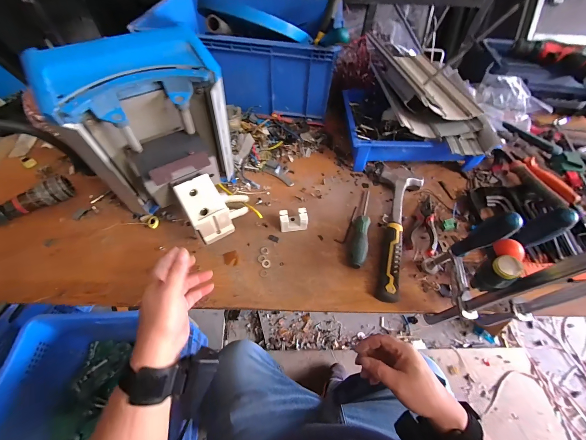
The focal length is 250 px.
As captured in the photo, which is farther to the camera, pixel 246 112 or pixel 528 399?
pixel 528 399

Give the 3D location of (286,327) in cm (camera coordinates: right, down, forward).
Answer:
(-2.9, 44.3, 104.3)

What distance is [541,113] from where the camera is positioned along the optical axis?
0.658m

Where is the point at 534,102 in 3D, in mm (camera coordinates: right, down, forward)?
(615, -298, 646)

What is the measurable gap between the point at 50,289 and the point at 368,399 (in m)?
0.603

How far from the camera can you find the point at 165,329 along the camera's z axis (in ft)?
0.933

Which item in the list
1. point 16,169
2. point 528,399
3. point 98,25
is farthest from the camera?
point 98,25

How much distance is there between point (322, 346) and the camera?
1010 mm

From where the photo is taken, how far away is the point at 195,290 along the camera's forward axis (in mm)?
377

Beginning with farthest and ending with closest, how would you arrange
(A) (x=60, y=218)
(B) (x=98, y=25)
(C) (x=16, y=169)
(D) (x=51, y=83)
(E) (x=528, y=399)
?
(B) (x=98, y=25)
(E) (x=528, y=399)
(C) (x=16, y=169)
(A) (x=60, y=218)
(D) (x=51, y=83)

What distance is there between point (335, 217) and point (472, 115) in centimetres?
32.9

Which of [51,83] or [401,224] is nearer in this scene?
[51,83]

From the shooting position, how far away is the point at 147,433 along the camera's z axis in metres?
0.260

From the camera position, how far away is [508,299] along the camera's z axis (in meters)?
0.379

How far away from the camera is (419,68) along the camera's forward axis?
1.935 feet

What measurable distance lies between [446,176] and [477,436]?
0.484 meters

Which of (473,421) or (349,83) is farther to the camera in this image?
(349,83)

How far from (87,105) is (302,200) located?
0.375 meters

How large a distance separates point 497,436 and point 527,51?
46.10 inches

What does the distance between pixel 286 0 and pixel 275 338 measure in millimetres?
1113

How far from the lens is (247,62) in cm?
59.0

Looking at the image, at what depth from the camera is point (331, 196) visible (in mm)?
562

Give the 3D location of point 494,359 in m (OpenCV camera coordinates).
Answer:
(0.762, 0.528, 0.957)
